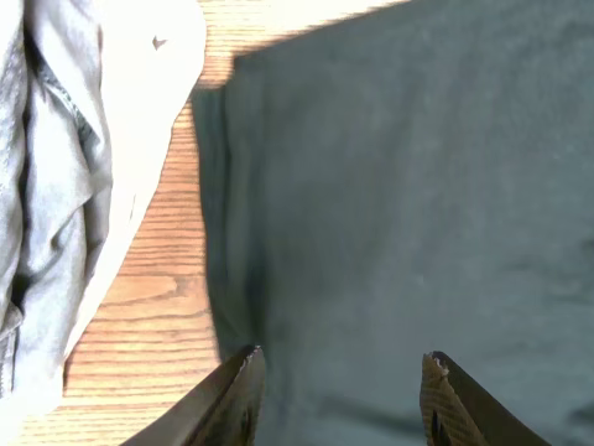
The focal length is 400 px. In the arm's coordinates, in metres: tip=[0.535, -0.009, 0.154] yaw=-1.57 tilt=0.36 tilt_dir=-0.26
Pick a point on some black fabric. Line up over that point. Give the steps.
Black fabric: at (472, 156)
Spot straight below the gripper: (319, 250)
Error right in the image: about 0.095 m
Error up in the image: about 0.060 m
Image right, in the arm's axes = (cos(yaw), sin(yaw)) = (cos(-1.57), sin(-1.57)) = (0.001, -1.000)
Image up, in the arm's axes = (-sin(yaw), cos(yaw)) = (1.000, 0.001)
Move = error right * image right + error up * image up = 0.095 * (0.001, -1.000) + 0.060 * (1.000, 0.001) = (0.060, -0.095) m
Target = tip + move = (0.535, -0.009) + (0.060, -0.095) = (0.595, -0.104) m
Distance to move = sqrt(0.060^2 + (-0.095)^2) = 0.112 m
Already lined up (within 0.02 m)? 0.112 >= 0.02, so no
